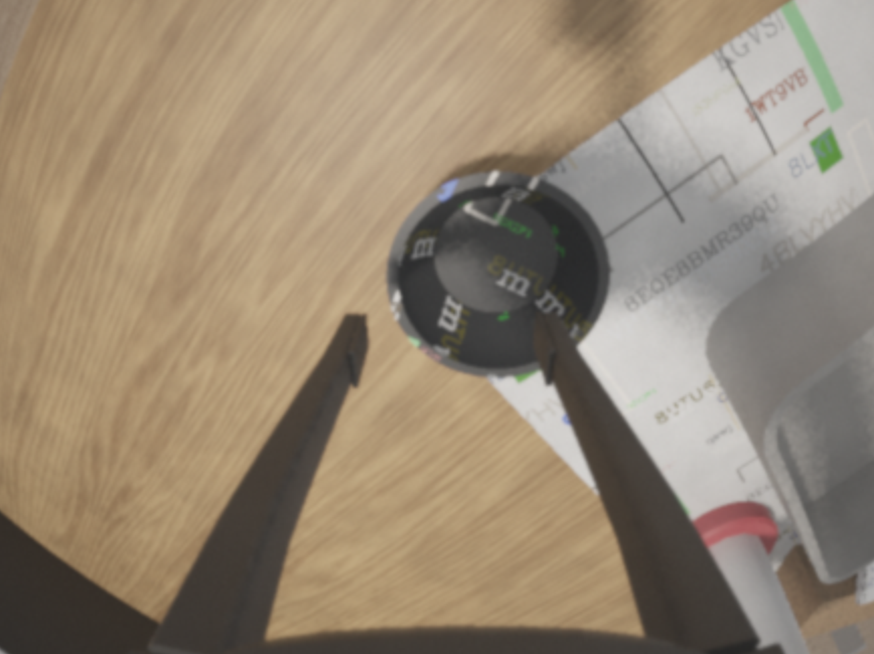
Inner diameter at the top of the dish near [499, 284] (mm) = 86
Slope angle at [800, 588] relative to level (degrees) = 90
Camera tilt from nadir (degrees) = 29
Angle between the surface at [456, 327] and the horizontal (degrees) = 64
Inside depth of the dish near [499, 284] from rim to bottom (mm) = 31
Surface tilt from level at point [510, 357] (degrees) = 73
